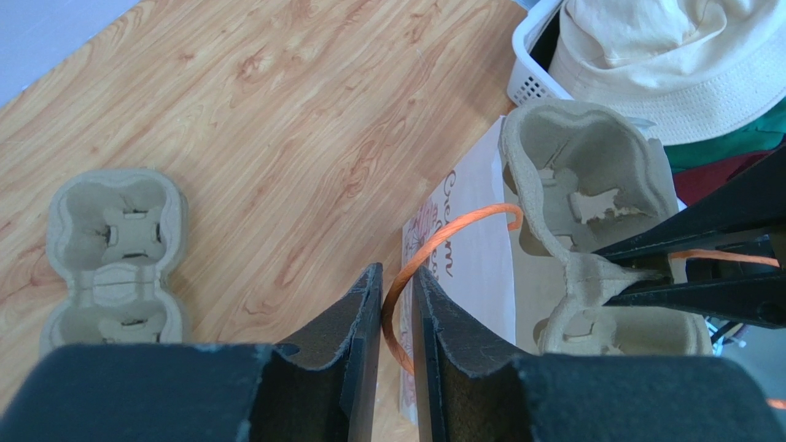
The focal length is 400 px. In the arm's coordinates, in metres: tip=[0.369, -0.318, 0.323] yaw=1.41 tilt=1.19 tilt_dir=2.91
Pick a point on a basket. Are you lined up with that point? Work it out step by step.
Basket: pixel (531, 78)
Spot straight below the gripper: (341, 326)
Offset right in the image ~ 0.209 m
Offset up in the image ~ 0.296 m
Image right, in the arm's axes = (cos(yaw), sin(yaw)) = (cos(1.41), sin(1.41)) = (0.160, 0.987)
Image up, in the arm's axes = (-sin(yaw), cos(yaw)) = (-0.987, 0.160)
Move = offset right * image right + offset up * image up = 0.209 * (0.160, 0.987) + 0.296 * (-0.987, 0.160) = (-0.259, 0.254) m
Goal = tip + move = (0.369, -0.318) + (-0.259, 0.254) = (0.110, -0.064) m
Length of the move = sqrt((-0.259)**2 + 0.254**2) = 0.363 m
Lined up (within 0.02 m)? 0.363 >= 0.02, so no
